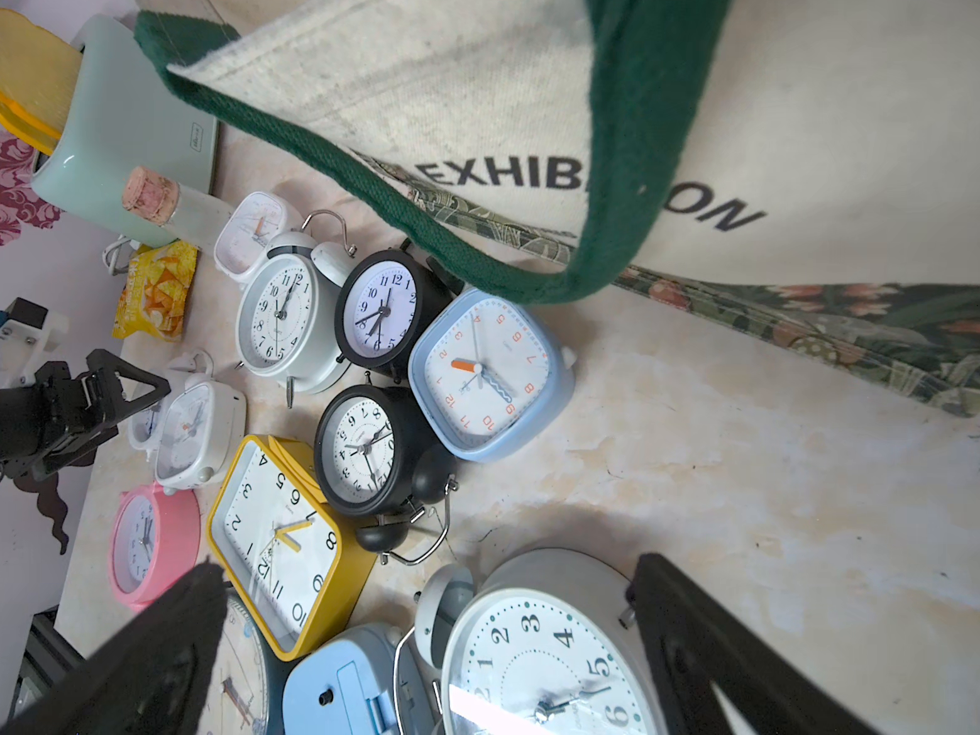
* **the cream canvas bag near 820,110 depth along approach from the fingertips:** 3.2 cm.
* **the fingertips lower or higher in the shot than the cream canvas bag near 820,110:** Lower.
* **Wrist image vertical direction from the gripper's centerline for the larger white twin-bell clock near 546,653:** Down.
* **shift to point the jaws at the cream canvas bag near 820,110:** Right by 7.6 cm, up by 8.9 cm.
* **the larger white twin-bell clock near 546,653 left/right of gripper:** Right.
